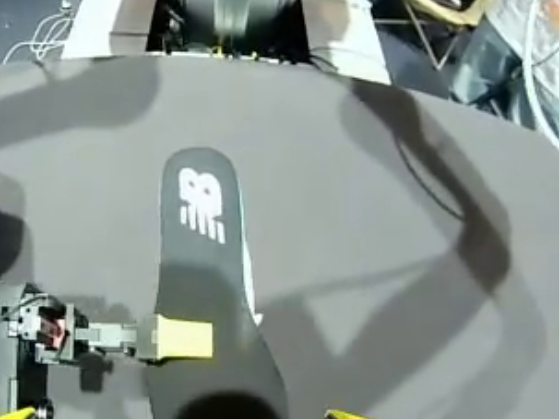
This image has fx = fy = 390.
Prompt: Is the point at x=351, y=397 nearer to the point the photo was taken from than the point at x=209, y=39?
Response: Yes

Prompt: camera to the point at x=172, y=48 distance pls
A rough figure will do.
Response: 104 cm

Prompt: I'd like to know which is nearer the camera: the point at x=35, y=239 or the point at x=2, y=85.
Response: The point at x=35, y=239

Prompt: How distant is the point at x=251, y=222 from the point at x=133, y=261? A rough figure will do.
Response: 16 cm

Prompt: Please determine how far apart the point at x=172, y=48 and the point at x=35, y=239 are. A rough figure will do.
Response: 78 cm

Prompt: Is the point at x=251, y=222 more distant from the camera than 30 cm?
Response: Yes

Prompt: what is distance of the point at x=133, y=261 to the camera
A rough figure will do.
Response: 47 cm

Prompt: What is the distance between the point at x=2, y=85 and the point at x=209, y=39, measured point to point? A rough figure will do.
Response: 55 cm

